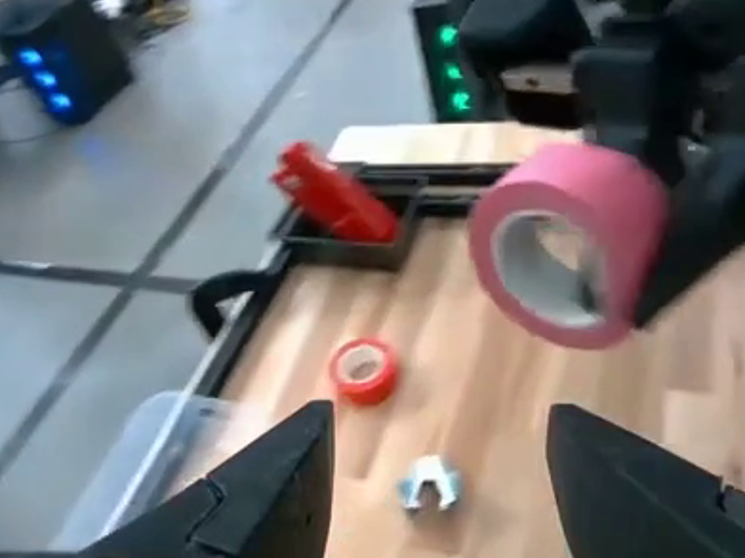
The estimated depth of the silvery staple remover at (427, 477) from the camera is 19in.
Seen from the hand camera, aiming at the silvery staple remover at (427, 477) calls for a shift down.
